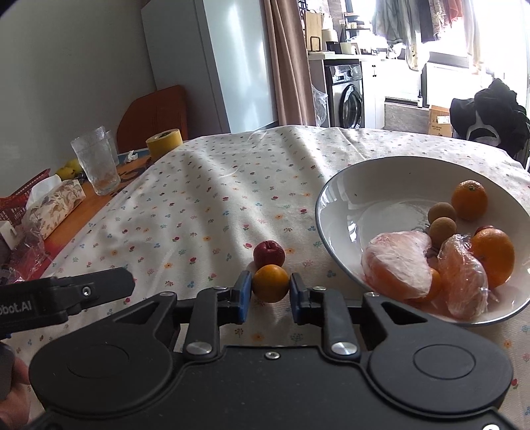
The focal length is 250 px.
(1) If the photo were read like a map with north at the top, which of the fruit at (470, 197) or the orange at (271, 279) would be further north?
Solution: the fruit
(2) To correct an aim that landed on the fruit at (470, 197) when the orange at (271, 279) was the target, which way in the image should it move, left or right?
Solution: left
(3) For a person standing where the camera is and facing the same way, which hand, left or right, is farther from the white bowl at (372, 197)?
Solution: left
(4) If the fruit at (470, 197) were moved to the other side of the orange at (271, 279), which way would it travel in the picture, right or left?
Solution: left
(5) Which way does the white bowl at (372, 197) travel if it's shoved inward, toward the photo's middle, right or left?
Solution: left
(6) Working up from the photo's lower edge, would the fruit at (470, 197) be met later than the orange at (271, 279)?
Solution: yes
